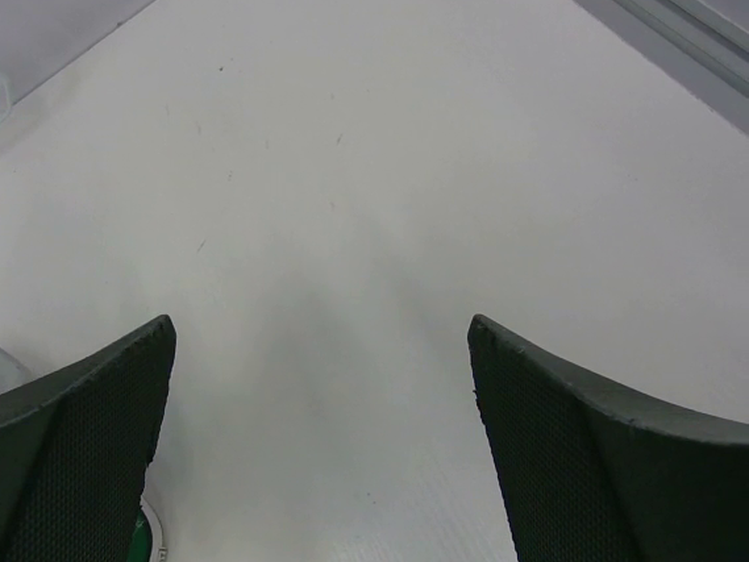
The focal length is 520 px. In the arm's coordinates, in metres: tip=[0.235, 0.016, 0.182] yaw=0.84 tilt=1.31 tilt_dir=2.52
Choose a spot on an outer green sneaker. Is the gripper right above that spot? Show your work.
Outer green sneaker: pixel (148, 553)
Where the gripper would land: (432, 409)
Gap right in the picture ≈ -0.178 m
Gap up in the picture ≈ -0.077 m
Picture right, in the arm's axes = (cos(yaw), sin(yaw)) = (cos(0.84), sin(0.84)) = (0.667, 0.745)
Picture up, in the arm's axes = (-sin(yaw), cos(yaw)) = (-0.745, 0.667)
Move = gap right × picture right + gap up × picture up = -0.178 × (0.667, 0.745) + (-0.077) × (-0.745, 0.667) = (-0.061, -0.184) m
Target = tip + move = (0.235, 0.016) + (-0.061, -0.184) = (0.174, -0.168) m
Length of the move = √((-0.061)² + (-0.184)²) = 0.194 m
Lined up (within 0.02 m)? 0.194 ≥ 0.02, so no
